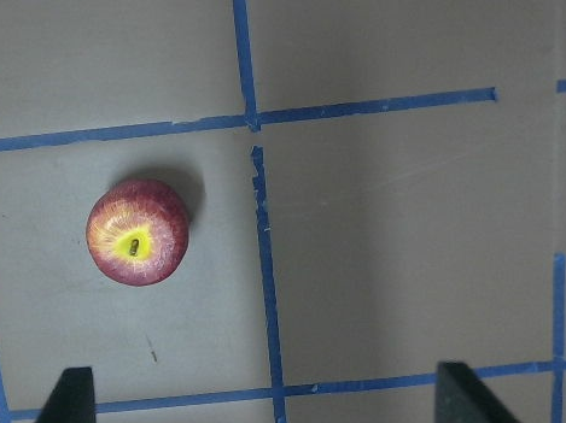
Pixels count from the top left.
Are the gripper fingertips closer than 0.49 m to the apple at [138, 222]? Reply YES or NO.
YES
